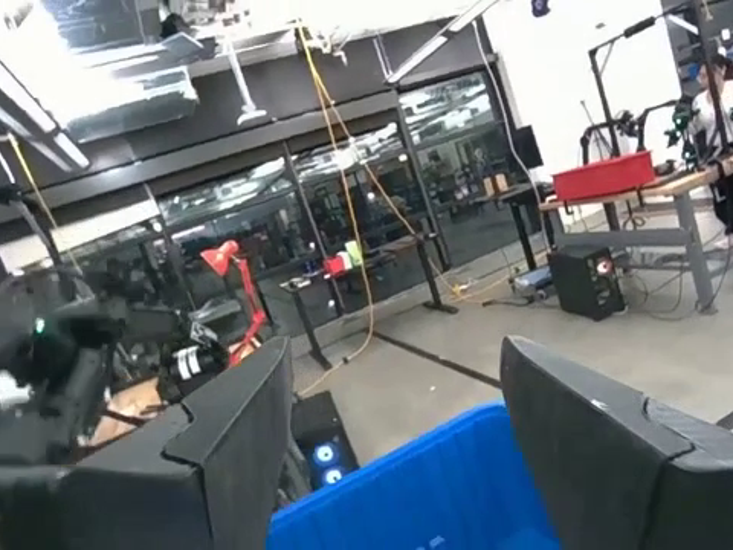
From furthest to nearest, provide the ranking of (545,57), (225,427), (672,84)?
(545,57)
(672,84)
(225,427)

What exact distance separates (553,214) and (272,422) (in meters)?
4.472

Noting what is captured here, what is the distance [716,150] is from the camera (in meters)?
3.288

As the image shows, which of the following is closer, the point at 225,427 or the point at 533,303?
the point at 225,427

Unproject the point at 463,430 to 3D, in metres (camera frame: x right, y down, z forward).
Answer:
(0.139, 0.223, 0.717)

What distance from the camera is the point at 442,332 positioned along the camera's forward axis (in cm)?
456.0

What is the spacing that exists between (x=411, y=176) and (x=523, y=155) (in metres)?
1.471

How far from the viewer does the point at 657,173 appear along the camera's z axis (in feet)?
11.320

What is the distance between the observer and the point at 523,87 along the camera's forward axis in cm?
531.1

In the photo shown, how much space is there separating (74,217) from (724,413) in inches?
218.25

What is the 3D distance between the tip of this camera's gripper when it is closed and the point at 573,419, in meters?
0.038

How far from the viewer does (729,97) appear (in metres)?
3.337

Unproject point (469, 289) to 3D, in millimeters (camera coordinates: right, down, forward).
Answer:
(1146, 161, 5553)

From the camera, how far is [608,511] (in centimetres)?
7.2

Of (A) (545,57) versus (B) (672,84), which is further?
(A) (545,57)

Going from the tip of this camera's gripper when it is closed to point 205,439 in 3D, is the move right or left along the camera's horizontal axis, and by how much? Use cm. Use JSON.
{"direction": "left", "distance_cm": 2.9}

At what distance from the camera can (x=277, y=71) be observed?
5.337 meters

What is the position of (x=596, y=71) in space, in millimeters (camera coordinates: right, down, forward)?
(1823, -1616, 3924)

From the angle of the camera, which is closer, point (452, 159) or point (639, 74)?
point (639, 74)

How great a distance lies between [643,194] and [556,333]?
1126mm

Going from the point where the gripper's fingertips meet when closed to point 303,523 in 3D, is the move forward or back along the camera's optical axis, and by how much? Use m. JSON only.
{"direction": "forward", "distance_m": 0.537}

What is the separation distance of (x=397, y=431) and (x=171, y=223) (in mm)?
3384

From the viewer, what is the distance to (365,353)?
4689mm

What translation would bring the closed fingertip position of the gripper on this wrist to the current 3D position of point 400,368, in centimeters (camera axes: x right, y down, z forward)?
(27.0, 74.6, 395.1)

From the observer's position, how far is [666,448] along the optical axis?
0.063 metres

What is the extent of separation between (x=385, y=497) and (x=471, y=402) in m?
2.572

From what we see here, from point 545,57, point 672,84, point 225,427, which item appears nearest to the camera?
point 225,427
